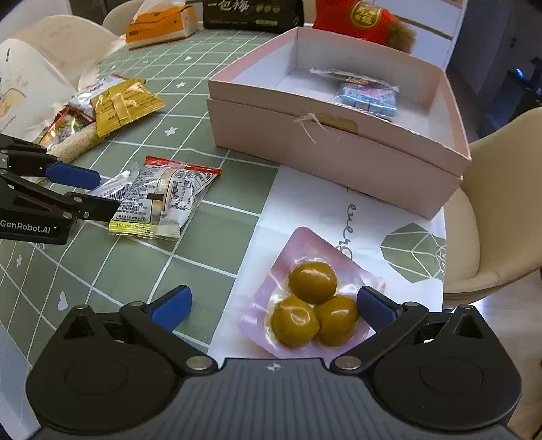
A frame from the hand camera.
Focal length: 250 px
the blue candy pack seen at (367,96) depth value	24cm.
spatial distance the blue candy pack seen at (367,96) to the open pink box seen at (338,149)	13cm.
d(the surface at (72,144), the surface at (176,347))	28cm.
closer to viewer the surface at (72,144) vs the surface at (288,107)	The surface at (288,107).
